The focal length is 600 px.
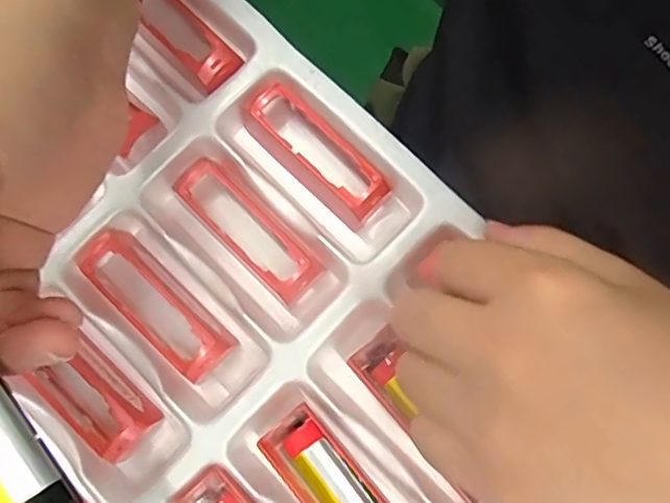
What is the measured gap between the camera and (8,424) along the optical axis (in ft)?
0.526

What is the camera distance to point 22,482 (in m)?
0.155

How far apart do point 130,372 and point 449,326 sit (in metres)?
0.156

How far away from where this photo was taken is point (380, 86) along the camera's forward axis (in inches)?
23.92

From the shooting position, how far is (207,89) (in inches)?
11.32

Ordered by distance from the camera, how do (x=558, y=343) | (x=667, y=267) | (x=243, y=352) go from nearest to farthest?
(x=558, y=343)
(x=667, y=267)
(x=243, y=352)

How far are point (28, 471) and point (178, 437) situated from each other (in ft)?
0.409

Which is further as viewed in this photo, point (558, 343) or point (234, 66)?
point (234, 66)

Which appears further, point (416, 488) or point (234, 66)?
point (234, 66)

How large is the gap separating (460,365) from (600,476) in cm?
5.1

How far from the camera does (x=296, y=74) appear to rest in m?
0.287

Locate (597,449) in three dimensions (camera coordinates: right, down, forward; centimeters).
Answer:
(7.7, 5.8, 17.5)

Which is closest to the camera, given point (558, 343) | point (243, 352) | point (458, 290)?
point (558, 343)

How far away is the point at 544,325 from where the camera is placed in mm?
177

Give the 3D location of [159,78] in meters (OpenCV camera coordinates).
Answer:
(-0.086, -0.085, 0.294)

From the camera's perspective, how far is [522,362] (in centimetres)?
17.9

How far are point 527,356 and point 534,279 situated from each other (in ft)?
0.077

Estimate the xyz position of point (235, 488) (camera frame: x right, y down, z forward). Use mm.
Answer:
(-43, 103, 259)

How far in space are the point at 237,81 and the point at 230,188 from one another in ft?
0.173

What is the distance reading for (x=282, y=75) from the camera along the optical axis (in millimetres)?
287

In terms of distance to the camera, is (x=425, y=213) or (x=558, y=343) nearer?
(x=558, y=343)

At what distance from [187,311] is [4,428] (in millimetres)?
112

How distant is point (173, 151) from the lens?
0.928 feet
